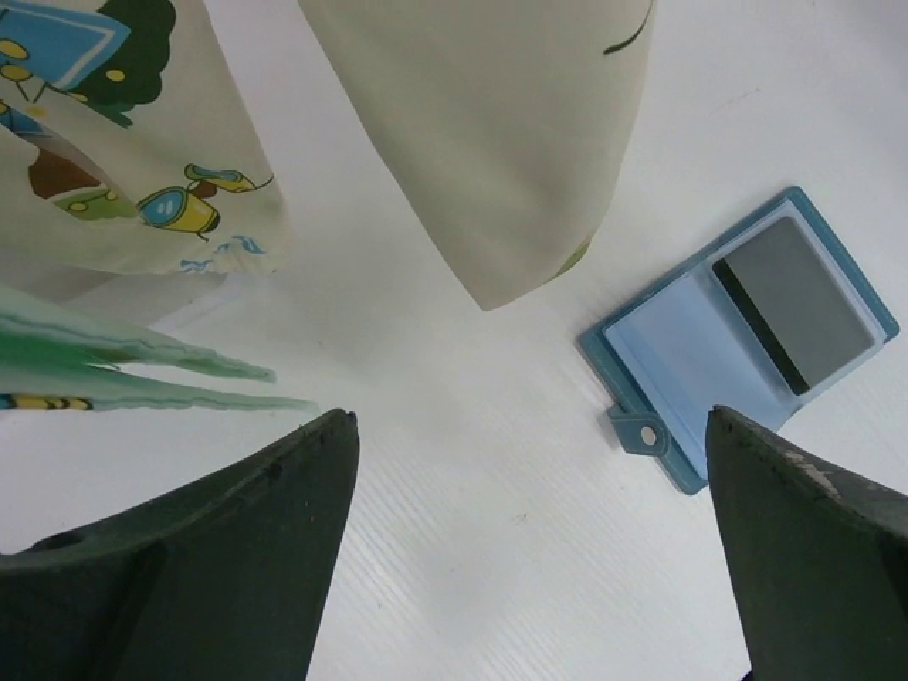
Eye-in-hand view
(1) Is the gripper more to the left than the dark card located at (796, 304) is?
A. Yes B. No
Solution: A.
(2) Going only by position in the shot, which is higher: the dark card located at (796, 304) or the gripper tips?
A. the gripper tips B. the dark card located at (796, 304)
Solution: B.
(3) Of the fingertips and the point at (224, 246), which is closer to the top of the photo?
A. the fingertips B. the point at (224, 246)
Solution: B.
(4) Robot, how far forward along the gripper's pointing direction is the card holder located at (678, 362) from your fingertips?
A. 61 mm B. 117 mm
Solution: B.
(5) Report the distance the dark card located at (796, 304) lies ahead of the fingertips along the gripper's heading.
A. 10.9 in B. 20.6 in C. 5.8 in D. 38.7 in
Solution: C.
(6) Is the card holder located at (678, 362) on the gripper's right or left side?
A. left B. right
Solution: B.
